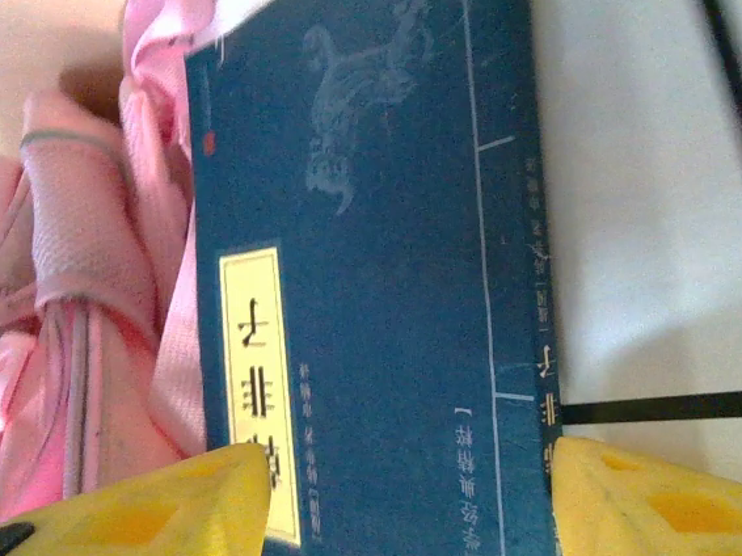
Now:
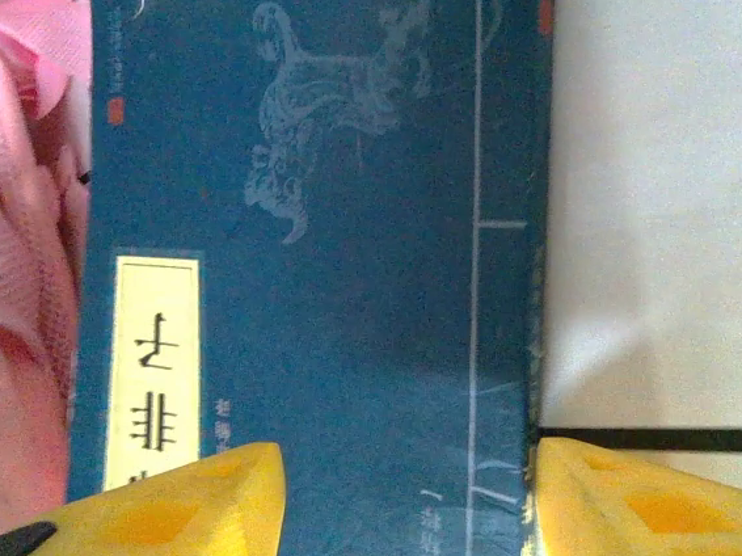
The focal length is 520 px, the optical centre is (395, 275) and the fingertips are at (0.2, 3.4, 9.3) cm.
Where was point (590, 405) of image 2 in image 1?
[622, 380]
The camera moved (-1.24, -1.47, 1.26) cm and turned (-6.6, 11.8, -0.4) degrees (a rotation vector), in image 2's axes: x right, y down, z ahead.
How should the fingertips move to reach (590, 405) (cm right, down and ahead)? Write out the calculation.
Match in image 1: (622, 380)
Lens distortion: small
With the camera's turn undone = (622, 380) rotated by (6.6, -11.8, 0.4) degrees = (500, 315)
Parallax in x = 500 − 590 = -90 px
Pixels from centre = 500 − 395 = 105 px
Depth = (focal length × move right − pixels from centre × move ahead) / parallax = (520 × (-1.24) − 105 × 1.26) / (-90) = (-644.8 − 132.3) / (-90) = -777.1 / (-90) = 8.6 cm
Right of the camera = (x − centre x) × depth / focal length = (590 − 395) × 8.6 / 520 = 3.2 cm
Down from the camera = (y − centre y) × depth / focal length = (405 − 275) × 8.6 / 520 = 2.1 cm
From the fingertips = (right, down, depth) − fingertips = (3.2, 2.1, 8.6) − (0.2, 3.4, 9.3) = (3.0, -1.3, -0.7) cm
Is that point where the fingertips would close? maybe
